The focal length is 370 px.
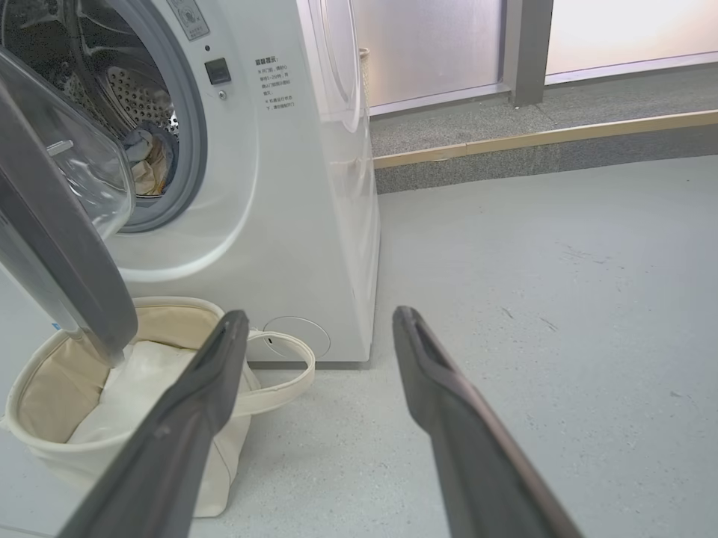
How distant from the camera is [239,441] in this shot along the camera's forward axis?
1.615 ft

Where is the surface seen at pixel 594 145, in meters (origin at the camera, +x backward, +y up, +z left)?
(-1.038, 0.331, -0.627)

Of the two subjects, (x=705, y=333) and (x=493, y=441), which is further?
(x=705, y=333)

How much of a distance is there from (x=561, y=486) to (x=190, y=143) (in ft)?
1.983

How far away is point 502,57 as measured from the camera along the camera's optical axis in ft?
4.012

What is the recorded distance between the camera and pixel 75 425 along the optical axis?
49.6 centimetres

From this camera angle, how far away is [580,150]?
1047mm

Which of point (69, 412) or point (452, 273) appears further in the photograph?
point (452, 273)

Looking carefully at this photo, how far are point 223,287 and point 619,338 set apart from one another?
634mm

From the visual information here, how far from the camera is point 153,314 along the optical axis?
1.813ft

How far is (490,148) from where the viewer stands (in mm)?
1052

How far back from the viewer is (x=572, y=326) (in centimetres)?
66.3

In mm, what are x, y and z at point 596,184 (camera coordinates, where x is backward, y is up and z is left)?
(-1005, 219, -609)

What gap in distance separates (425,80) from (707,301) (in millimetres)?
986

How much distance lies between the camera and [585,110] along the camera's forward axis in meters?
1.099

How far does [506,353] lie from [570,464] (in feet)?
0.602

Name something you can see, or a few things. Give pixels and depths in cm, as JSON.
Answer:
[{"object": "cream basket", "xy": [45, 388], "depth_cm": 46.3}, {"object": "raised step", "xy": [553, 141], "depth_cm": 103.6}, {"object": "clothes", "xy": [147, 158], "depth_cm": 57.6}, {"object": "white washing machine", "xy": [292, 187], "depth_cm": 41.8}]

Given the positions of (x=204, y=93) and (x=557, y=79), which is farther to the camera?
(x=557, y=79)
